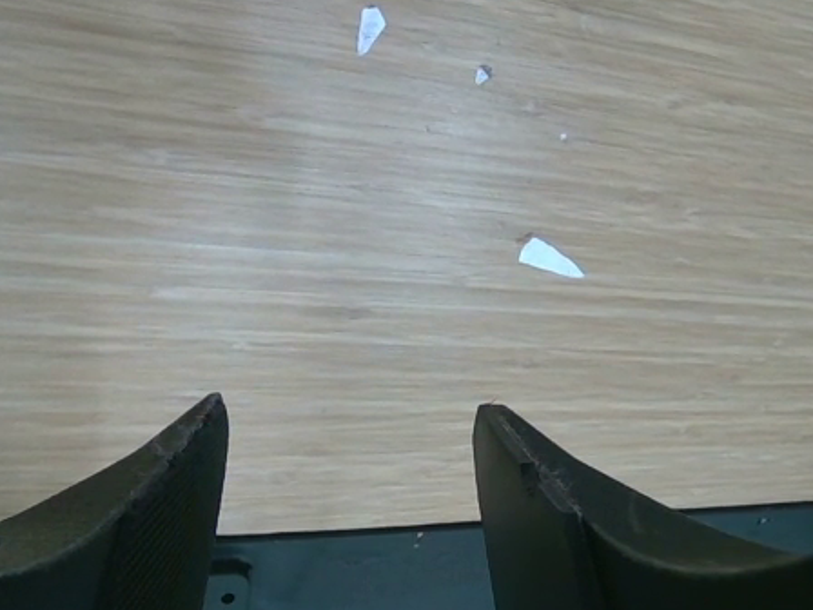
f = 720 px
Q: Relative to the hand, does the small white scrap at (538, 253) fall on the left or right?
A: left
B: right
A: B
Q: In this picture, how far from the camera is the small white scrap at (538, 253)?
A: 129.5 centimeters
B: 30.7 centimeters
C: 265.8 centimeters
D: 63.1 centimeters
A: B
